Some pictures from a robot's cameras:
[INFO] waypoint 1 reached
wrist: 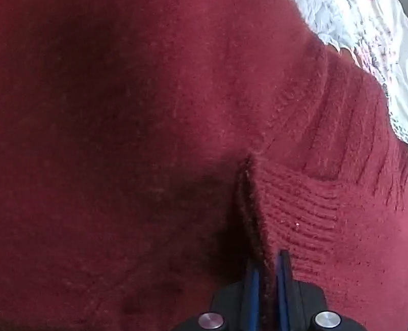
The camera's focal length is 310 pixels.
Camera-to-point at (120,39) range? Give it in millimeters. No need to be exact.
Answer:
81 millimeters.
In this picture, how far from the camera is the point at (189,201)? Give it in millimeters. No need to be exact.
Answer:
105 millimeters.
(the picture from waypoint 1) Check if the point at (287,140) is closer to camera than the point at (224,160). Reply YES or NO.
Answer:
NO.
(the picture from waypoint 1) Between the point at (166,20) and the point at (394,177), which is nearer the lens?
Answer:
The point at (166,20).
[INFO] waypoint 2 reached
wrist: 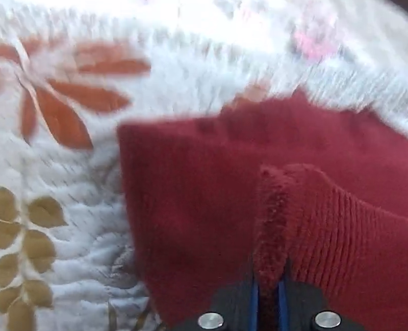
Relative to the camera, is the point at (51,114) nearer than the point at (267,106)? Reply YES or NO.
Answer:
YES.
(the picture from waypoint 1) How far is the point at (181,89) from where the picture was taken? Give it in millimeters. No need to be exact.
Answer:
96 millimeters.
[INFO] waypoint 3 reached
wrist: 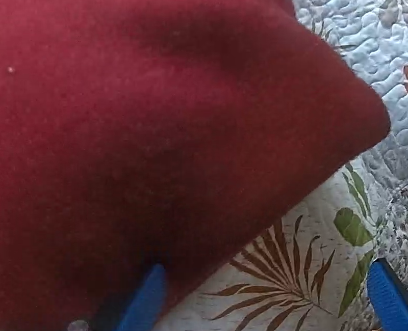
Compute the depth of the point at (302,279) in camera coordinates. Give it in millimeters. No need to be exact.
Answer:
186 millimeters.
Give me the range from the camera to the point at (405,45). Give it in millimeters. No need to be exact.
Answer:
324 millimeters.
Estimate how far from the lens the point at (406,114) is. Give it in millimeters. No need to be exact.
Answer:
330 millimeters.
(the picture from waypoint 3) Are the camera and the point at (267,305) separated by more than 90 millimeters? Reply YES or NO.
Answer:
YES.
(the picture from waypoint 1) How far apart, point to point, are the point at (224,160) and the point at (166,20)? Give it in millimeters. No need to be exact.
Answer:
52 millimeters.
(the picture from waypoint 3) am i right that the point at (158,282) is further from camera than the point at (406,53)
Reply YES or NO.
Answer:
NO.
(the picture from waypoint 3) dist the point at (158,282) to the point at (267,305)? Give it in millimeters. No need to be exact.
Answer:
84 millimeters.
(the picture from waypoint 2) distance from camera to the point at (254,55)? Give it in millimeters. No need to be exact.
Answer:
445 millimeters.
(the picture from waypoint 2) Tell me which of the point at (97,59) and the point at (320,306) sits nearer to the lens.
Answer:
The point at (320,306).
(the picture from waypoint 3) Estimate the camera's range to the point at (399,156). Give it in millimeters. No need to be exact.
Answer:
333 millimeters.
